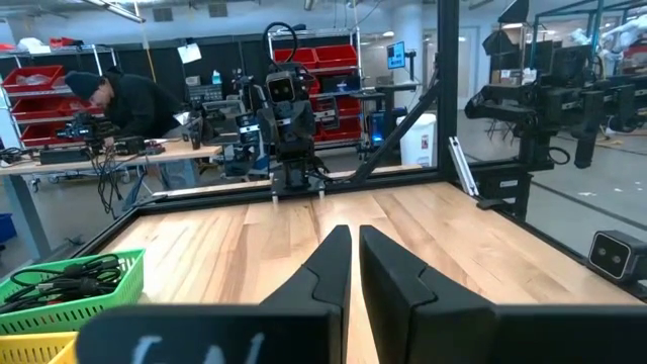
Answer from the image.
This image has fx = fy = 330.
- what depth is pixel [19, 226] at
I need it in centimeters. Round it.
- 231 cm or so.
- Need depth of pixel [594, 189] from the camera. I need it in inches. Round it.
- 110 in, roughly.
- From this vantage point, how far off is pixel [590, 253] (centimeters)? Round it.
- Maybe 40 cm.
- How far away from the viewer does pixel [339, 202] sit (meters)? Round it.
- Looks like 0.70 m.
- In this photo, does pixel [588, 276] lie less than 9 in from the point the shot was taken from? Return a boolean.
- False
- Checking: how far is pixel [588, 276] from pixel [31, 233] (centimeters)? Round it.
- About 312 cm apart.
